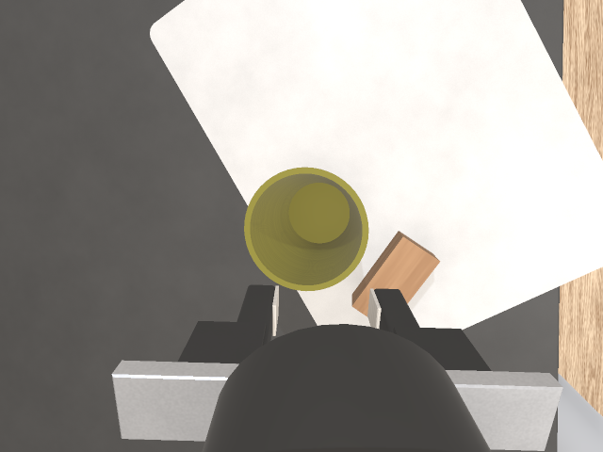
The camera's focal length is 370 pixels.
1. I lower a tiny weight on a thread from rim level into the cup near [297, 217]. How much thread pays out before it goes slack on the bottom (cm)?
~9.0 cm
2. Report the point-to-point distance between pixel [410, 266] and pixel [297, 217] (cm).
~9.9 cm
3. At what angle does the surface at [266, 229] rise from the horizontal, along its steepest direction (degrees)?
~85 degrees
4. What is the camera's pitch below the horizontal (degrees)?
~78 degrees
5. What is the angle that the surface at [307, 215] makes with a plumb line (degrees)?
~90 degrees
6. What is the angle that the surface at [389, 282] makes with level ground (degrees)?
~0 degrees
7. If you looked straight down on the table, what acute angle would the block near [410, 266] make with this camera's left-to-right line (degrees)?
~57 degrees
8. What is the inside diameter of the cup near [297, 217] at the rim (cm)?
~6.8 cm
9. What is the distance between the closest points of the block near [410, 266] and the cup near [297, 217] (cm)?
~3.2 cm
